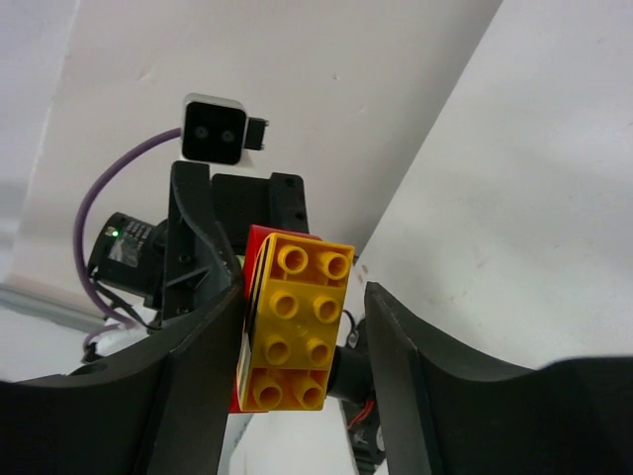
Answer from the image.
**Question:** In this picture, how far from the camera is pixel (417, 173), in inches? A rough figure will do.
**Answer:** roughly 24 in

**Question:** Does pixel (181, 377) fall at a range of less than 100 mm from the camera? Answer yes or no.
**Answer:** yes

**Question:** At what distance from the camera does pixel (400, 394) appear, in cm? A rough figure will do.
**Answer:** roughly 8 cm

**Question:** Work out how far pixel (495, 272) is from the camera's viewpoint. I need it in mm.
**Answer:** roughly 379 mm

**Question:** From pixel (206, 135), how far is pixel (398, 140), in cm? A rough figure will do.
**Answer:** roughly 49 cm

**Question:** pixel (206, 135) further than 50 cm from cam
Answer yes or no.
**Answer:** no

